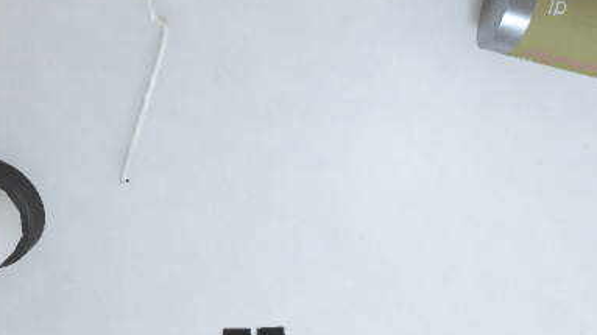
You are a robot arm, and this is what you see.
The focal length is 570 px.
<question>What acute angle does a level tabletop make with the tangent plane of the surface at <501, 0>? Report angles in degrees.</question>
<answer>89°</answer>
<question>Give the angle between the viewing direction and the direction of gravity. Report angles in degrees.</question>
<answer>21°</answer>
